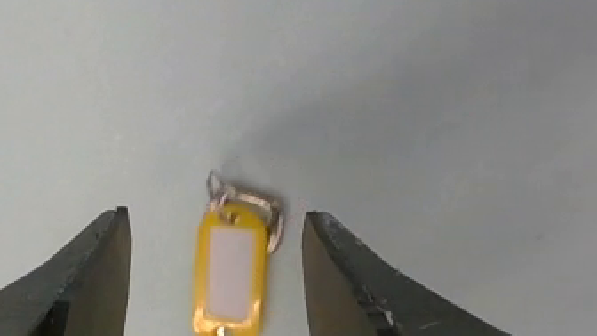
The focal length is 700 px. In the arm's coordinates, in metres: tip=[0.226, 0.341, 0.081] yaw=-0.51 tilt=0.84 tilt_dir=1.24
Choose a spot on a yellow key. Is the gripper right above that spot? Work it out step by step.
Yellow key: at (233, 279)
Where the gripper would land: (263, 182)
Error right in the image ≈ -0.010 m
Error up in the image ≈ -0.031 m
Image right, in the arm's axes = (cos(yaw), sin(yaw)) = (cos(-0.51), sin(-0.51)) = (0.873, -0.488)
Image up, in the arm's axes = (-sin(yaw), cos(yaw)) = (0.488, 0.873)
Move = error right × image right + error up × image up = -0.010 × (0.873, -0.488) + (-0.031) × (0.488, 0.873) = (-0.024, -0.022) m
Target = tip + move = (0.226, 0.341) + (-0.024, -0.022) = (0.202, 0.319) m
Length of the move = √((-0.024)² + (-0.022)²) = 0.033 m
Lined up (within 0.02 m)? 0.033 ≥ 0.02, so no
